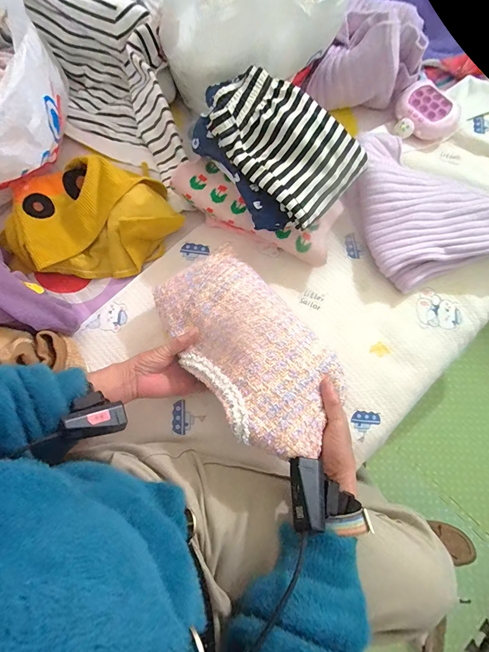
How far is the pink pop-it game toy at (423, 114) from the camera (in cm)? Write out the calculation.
Endpoints: (403, 91), (451, 135)
Physical span ≈ 12.6 cm
Apparent span = sqrt((451 - 403)^2 + (135 - 91)^2) = 65 px
Focal length ≈ 320 px
Depth = focal length * physical span / apparent span = 320 * 12.6 / 65 = 62.0 cm
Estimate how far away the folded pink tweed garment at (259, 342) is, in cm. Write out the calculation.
Endpoints: (179, 272), (319, 456)
Physical span ≈ 30.7 cm
Apparent span = sqrt((319 - 179)^2 + (456 - 272)^2) = 231 px
Depth = focal length * physical span / apparent span = 320 * 30.7 / 231 = 42.5 cm
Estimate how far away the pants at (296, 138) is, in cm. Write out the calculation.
Endpoints: (206, 92), (326, 211)
Physical span ≈ 24.7 cm
Apparent span = sqrt((326 - 206)^2 + (211 - 92)^2) = 169 px
Depth = focal length * physical span / apparent span = 320 * 24.7 / 169 = 46.8 cm
